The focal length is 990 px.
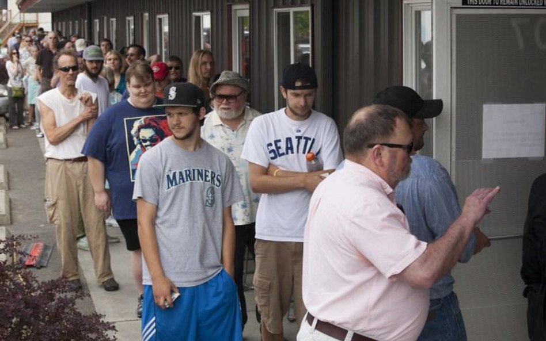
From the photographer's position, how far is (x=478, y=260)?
18.8ft

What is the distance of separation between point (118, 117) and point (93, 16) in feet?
63.6

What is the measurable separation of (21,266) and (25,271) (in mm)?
183

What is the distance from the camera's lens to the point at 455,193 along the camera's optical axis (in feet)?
13.9

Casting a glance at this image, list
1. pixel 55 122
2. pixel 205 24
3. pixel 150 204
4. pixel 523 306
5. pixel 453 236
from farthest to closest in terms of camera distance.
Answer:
pixel 205 24
pixel 55 122
pixel 523 306
pixel 150 204
pixel 453 236

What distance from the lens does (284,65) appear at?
1091 cm

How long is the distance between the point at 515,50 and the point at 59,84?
4276 millimetres

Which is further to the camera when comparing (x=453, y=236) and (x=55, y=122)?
(x=55, y=122)

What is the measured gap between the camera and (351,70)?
8.87 m

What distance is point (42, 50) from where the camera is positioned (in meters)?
21.1

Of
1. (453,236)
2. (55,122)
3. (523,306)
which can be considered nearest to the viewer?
(453,236)

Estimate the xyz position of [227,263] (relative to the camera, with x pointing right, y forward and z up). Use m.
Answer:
(-0.24, 5.19, -0.49)

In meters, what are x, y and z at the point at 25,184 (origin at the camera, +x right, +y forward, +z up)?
(-3.75, 14.95, -0.21)

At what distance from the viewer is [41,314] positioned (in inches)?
189

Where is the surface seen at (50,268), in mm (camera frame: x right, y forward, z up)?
(-2101, 9320, -930)

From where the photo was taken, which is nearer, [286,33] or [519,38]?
[519,38]

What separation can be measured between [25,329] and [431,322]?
193 cm

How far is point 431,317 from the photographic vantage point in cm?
409

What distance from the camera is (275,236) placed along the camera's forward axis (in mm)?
5906

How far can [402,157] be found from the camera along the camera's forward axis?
347 centimetres

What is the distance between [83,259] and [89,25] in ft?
58.1

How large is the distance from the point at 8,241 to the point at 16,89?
17820 mm

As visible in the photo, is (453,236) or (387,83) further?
(387,83)
